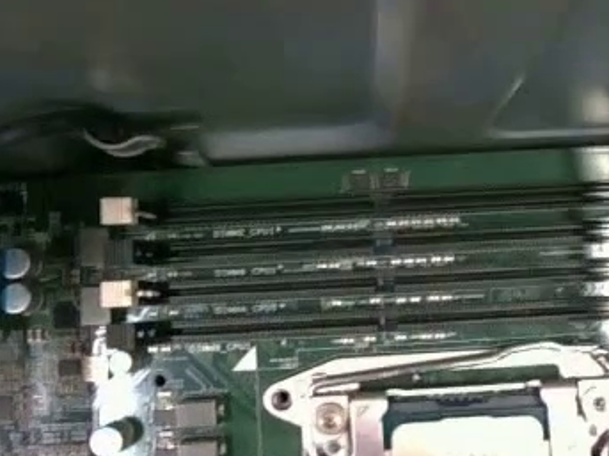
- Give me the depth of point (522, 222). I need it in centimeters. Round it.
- Roughly 18cm.
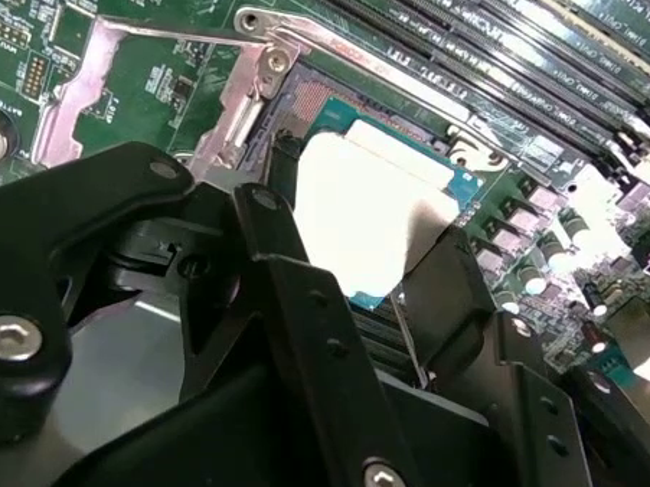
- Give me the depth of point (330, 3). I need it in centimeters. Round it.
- Roughly 17cm.
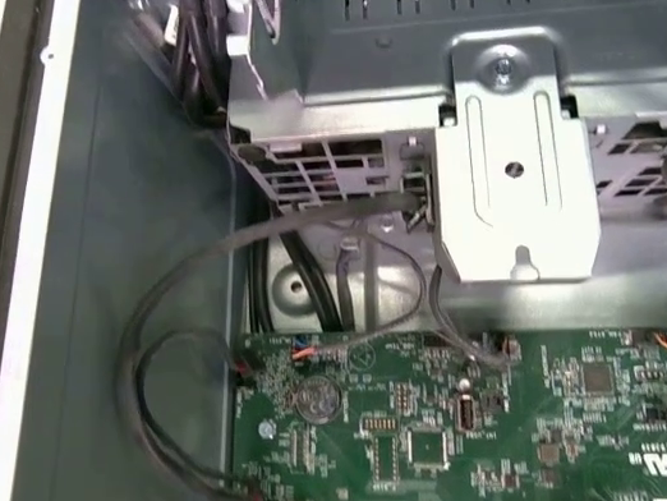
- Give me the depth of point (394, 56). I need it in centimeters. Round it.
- Roughly 16cm.
